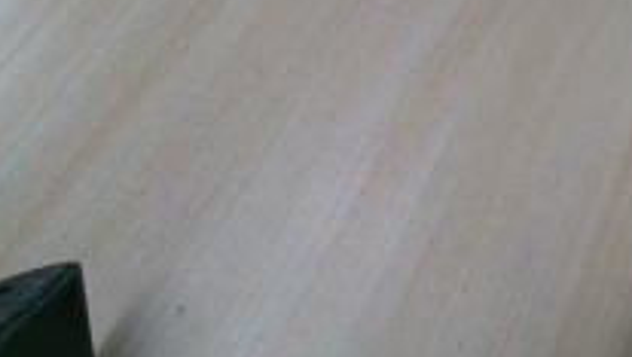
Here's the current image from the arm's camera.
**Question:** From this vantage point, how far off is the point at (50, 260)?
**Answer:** 110 mm

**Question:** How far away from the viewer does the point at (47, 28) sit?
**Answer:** 137 mm

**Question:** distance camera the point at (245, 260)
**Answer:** 108 mm

